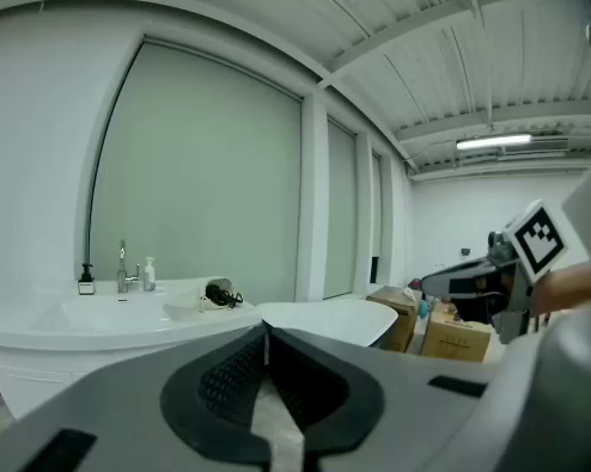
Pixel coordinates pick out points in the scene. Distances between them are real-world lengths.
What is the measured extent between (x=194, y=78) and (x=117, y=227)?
1271mm

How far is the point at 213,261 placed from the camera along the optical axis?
1.165 metres

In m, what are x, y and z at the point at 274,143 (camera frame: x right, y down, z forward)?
(-0.174, -0.845, 1.535)

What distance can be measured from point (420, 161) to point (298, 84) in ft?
11.679

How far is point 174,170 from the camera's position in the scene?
0.975 metres

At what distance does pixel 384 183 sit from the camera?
10.013 ft

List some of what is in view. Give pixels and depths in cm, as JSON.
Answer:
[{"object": "dark dryer", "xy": [221, 293], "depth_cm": 74.9}]

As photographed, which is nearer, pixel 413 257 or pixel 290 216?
pixel 290 216

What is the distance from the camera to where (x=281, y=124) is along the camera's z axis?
159.9 centimetres

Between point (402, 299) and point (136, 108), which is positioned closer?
point (136, 108)

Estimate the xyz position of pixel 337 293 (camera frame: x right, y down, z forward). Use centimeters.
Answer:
(54.2, 71.6, 220.9)

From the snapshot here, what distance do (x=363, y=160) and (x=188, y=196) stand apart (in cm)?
232.2

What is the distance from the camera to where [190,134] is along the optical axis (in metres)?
1.037

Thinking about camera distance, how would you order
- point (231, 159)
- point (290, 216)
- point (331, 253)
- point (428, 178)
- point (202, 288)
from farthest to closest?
point (428, 178), point (331, 253), point (290, 216), point (231, 159), point (202, 288)

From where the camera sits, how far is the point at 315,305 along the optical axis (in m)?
1.522

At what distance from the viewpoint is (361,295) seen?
7.684 feet

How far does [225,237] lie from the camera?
4.033ft

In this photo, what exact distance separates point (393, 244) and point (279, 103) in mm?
2704
